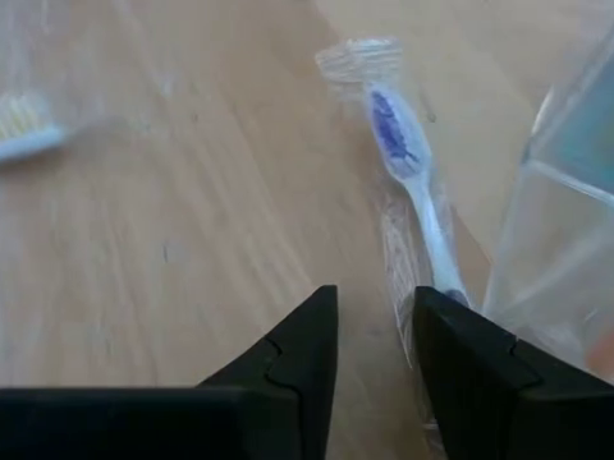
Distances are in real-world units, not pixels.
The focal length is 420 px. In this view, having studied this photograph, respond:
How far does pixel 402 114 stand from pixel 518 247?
4.8cm

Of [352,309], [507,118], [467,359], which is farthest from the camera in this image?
[507,118]

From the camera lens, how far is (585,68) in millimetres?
127

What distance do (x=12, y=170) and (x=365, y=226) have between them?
93 mm

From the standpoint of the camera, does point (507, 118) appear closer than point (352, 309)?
No

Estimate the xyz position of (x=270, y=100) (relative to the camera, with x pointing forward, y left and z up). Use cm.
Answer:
(11.6, 1.0, 3.6)

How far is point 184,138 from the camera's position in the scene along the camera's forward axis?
112 millimetres

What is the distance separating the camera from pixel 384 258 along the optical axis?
0.10 metres

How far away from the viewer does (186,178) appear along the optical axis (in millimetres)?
109

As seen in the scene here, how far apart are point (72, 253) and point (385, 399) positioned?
0.08m

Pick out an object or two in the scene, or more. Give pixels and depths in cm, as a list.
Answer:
- wrapped purple-white toothbrush [416, 192]: 10.7 cm
- wrapped handle [443, 284]: 9.9 cm

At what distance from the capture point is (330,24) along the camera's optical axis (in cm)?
12.9

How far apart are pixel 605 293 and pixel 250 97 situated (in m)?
0.11

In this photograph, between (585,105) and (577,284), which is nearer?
(577,284)

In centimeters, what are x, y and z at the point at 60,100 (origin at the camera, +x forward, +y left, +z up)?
(11.8, 6.8, 3.6)

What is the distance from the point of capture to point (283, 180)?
107 millimetres

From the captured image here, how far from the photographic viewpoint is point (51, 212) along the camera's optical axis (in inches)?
4.22

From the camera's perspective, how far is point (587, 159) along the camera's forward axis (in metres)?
0.11
